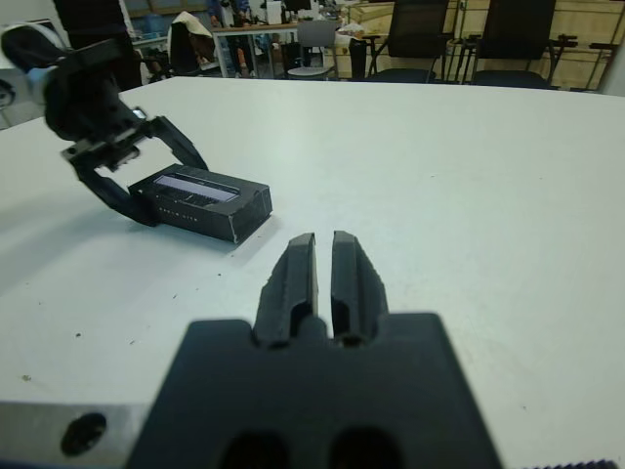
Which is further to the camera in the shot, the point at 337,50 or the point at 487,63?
the point at 337,50

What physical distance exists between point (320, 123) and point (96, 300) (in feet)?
1.256

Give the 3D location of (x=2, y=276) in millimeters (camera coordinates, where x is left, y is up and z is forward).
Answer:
(263, -21, 229)

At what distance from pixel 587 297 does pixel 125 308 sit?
298 mm

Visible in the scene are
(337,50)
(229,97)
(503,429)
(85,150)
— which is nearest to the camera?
(503,429)

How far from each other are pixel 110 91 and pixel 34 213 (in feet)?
0.552

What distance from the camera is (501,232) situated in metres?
0.229

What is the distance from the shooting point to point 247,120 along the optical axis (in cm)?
49.6

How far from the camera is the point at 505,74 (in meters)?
2.112

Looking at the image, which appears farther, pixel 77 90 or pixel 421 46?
pixel 421 46

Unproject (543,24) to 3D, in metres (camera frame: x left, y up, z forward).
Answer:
(-1.535, 1.569, 1.942)

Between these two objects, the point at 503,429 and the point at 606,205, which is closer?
the point at 503,429

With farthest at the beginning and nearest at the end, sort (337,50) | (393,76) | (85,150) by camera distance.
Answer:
1. (337,50)
2. (393,76)
3. (85,150)

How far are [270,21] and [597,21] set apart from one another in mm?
3215

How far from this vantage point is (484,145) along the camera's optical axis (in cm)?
35.5

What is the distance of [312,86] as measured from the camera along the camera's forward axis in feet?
2.154

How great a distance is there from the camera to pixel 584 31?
1.940 metres

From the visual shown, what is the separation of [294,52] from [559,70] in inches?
109.20

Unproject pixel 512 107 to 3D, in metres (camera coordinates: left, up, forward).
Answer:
(-0.300, 0.226, 0.455)

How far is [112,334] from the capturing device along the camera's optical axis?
0.588 ft

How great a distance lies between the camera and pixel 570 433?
12.3 cm

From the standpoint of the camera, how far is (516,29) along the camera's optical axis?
2.013 meters

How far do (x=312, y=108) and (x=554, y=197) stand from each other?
40.4 centimetres
